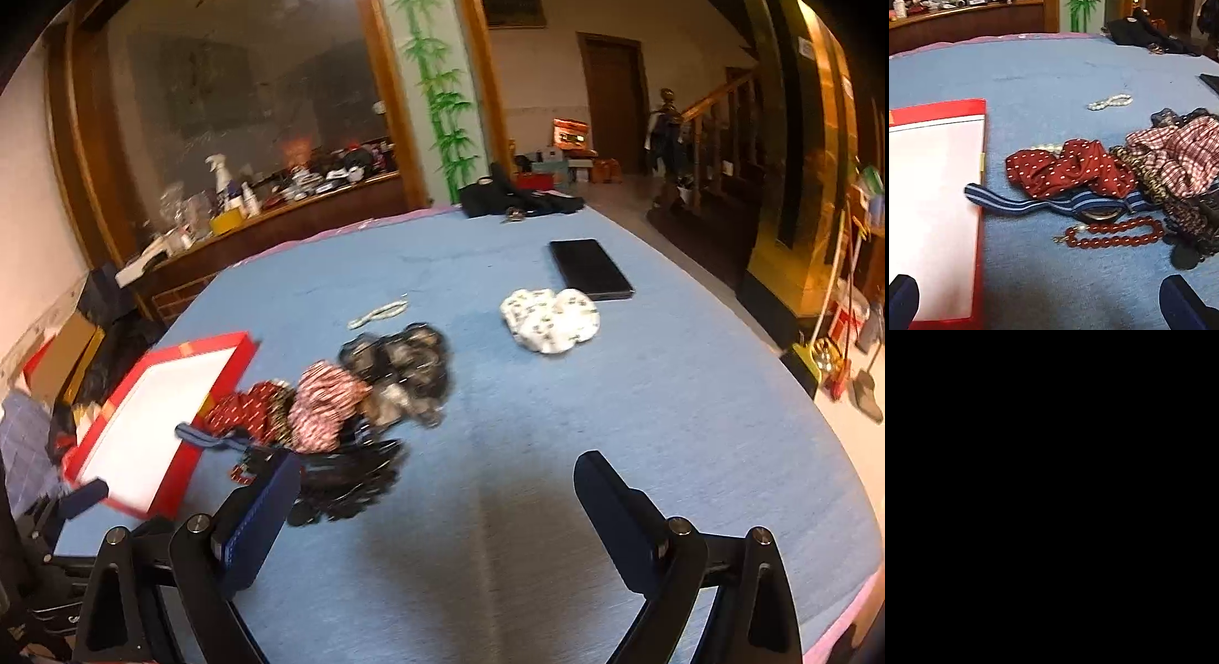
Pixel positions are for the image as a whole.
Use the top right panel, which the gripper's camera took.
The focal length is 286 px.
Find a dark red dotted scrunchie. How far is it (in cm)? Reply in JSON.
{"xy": [1070, 167], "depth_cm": 20.1}
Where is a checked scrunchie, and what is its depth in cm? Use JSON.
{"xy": [1186, 153], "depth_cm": 19.8}
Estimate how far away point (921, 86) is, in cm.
44.0
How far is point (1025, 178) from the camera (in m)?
0.209
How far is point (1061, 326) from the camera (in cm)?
16.4
